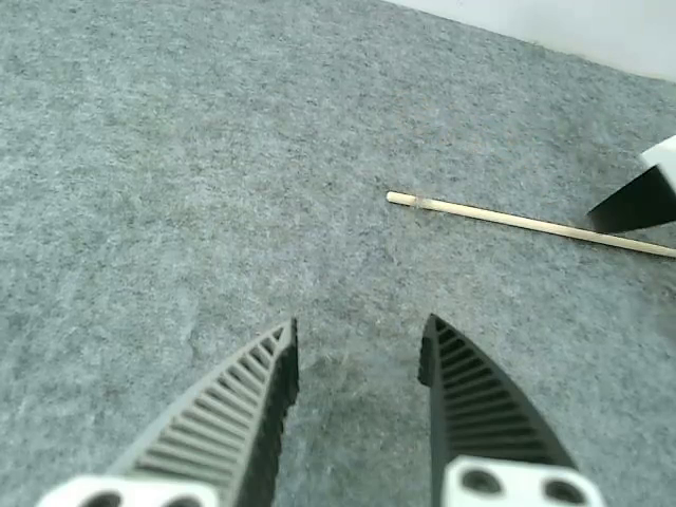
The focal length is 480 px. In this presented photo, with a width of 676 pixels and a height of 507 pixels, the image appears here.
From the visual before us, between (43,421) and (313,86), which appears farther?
(313,86)

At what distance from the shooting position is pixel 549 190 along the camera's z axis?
1.011 ft

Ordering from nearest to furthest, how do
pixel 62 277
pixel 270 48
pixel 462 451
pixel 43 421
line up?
pixel 462 451
pixel 43 421
pixel 62 277
pixel 270 48

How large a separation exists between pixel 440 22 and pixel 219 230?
29.3 cm

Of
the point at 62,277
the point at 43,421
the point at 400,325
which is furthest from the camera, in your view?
the point at 400,325

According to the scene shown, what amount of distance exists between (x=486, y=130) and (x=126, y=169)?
232mm

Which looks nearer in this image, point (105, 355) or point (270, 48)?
point (105, 355)

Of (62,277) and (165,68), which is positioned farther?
(165,68)

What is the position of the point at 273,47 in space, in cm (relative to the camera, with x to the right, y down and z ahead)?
(-4.3, -14.1, 32.5)

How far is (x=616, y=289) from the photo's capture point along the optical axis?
27.1 cm

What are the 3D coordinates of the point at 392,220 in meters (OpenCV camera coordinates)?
(0.031, -0.019, 0.260)

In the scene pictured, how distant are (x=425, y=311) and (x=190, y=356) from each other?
109 millimetres

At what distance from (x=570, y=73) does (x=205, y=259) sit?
1.177 ft

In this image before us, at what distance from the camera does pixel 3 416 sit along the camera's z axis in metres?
0.164

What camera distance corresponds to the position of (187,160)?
24.9cm

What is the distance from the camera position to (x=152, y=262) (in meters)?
0.209

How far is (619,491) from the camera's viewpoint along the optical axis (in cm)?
20.2

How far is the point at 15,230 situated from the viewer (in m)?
0.201

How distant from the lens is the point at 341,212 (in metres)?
0.254

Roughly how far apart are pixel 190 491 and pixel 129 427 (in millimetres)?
115

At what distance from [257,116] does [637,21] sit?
0.346 metres

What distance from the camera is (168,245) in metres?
0.216

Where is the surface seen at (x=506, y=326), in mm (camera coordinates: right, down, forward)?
(85, 36, 237)
